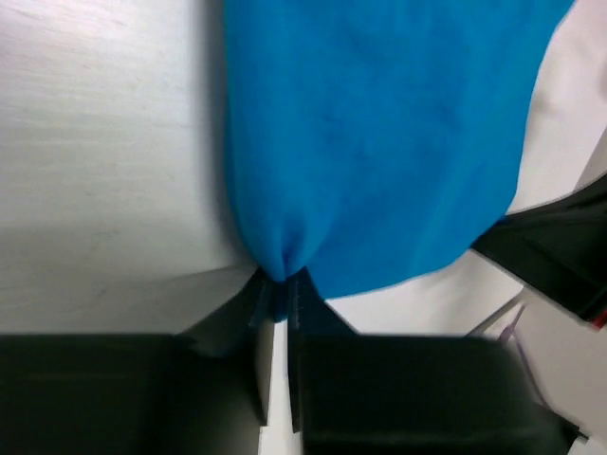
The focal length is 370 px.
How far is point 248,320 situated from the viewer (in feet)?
0.291

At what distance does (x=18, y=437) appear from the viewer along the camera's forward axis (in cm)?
2.9

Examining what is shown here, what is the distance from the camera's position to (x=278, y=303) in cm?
13.4

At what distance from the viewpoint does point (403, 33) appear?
0.424 feet

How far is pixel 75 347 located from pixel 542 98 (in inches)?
13.64

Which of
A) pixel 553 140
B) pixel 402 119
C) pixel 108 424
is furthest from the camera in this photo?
pixel 553 140

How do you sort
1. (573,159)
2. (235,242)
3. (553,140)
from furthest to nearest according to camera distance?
(573,159) > (553,140) > (235,242)

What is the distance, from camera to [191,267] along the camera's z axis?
0.402ft

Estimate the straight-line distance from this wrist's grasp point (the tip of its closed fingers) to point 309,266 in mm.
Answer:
11

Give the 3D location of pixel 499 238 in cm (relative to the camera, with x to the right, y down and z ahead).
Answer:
(13.3, 0.5, 24.2)

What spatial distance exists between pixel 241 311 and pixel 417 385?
2.69 inches

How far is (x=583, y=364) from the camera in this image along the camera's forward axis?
24.82 inches

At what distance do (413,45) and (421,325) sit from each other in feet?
0.836

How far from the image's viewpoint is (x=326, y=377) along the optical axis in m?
0.032

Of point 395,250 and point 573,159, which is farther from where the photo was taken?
point 573,159

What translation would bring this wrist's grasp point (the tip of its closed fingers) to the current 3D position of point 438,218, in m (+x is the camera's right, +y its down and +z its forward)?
(0.080, -0.023, 0.045)

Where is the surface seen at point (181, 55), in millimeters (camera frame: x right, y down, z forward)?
(-28, -43, 91)

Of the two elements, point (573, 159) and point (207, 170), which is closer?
point (207, 170)

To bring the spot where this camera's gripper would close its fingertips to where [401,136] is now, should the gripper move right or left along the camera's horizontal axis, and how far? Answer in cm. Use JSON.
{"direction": "right", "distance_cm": 5.0}

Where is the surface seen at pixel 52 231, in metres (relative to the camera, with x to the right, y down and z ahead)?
(-0.059, 0.000, 0.089)

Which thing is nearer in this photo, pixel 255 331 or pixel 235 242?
pixel 255 331

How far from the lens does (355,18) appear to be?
112 millimetres

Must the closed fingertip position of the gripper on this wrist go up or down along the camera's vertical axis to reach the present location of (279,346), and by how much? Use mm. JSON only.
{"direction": "down", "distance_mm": 38}

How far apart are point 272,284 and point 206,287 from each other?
0.024 m

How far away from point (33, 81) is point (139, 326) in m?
0.075

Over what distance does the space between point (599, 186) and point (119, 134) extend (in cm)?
29.2

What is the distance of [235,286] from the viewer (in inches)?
5.52
